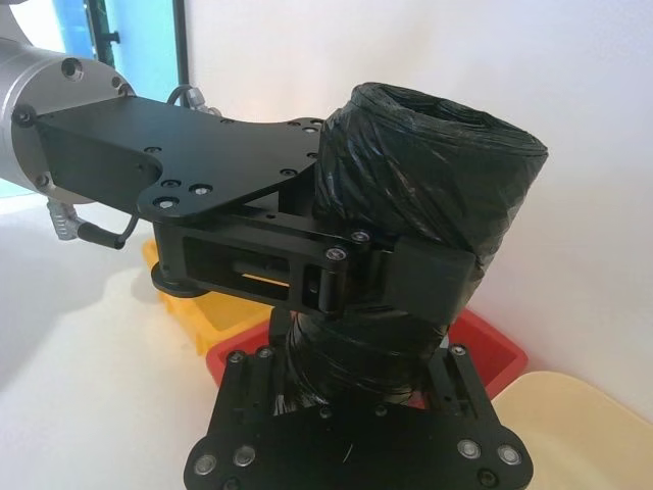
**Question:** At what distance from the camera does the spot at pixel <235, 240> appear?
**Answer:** 9.0 cm

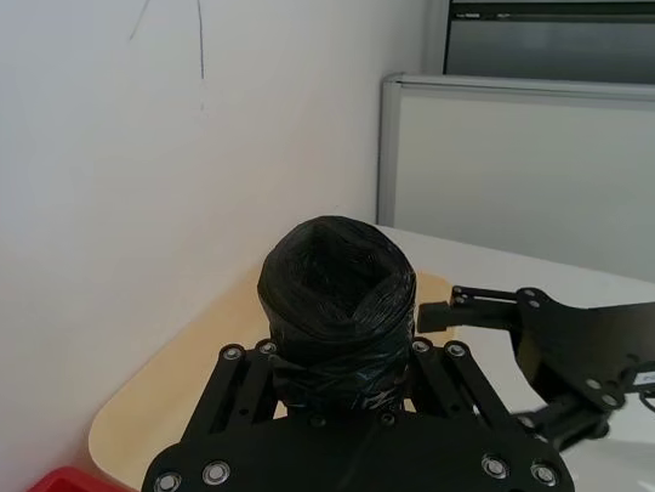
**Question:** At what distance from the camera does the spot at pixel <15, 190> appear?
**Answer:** 30.0 cm

